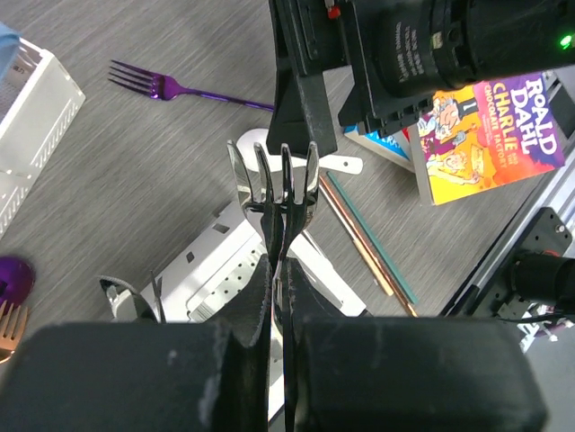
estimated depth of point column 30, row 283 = 11.2 inches
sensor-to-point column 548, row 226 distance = 18.7 inches
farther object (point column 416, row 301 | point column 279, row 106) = point column 416, row 301
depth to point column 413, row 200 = 16.4 inches
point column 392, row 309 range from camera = 16.1 inches
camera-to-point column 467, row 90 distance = 14.6 inches
